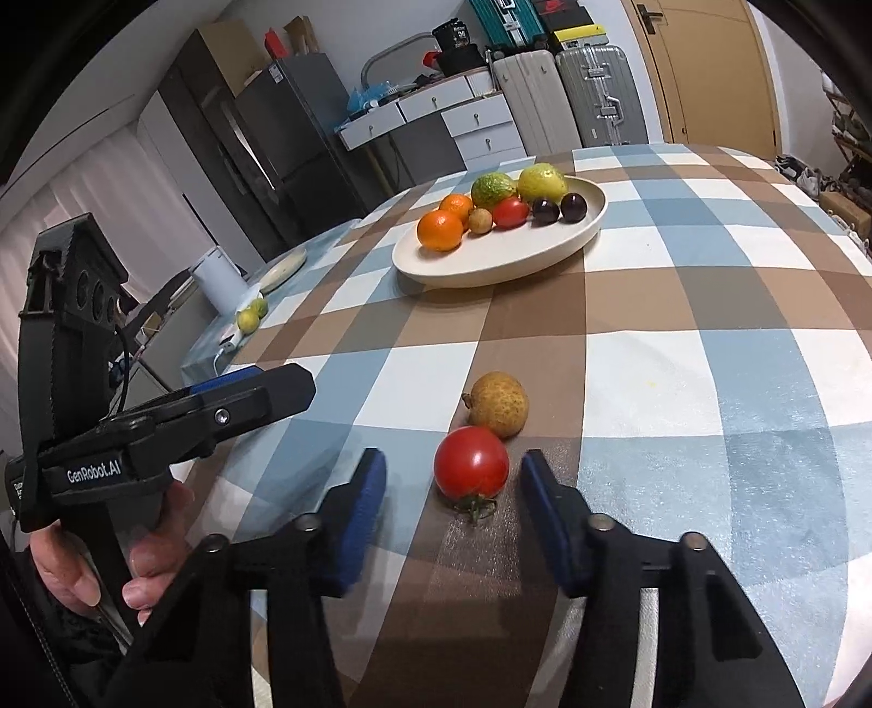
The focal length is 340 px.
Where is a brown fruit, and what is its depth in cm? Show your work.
Pixel: (497, 404)
Edge pixels: (475, 383), (520, 429)
Span in pixels = √((520 − 475)² + (429 − 383)²) = 64 px
Real span ≈ 2.7 cm
Depth = focal length × real span ÷ span in pixels = 340 × 2.7 ÷ 64 = 14.3 cm
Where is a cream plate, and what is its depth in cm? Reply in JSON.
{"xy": [483, 269], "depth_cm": 20.0}
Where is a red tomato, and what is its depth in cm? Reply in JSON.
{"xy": [513, 209], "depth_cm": 26.4}
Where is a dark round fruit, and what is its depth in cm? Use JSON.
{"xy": [573, 205], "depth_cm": 23.8}
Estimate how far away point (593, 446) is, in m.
0.127
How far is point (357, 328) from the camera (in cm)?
26.9
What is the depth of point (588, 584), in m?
0.062
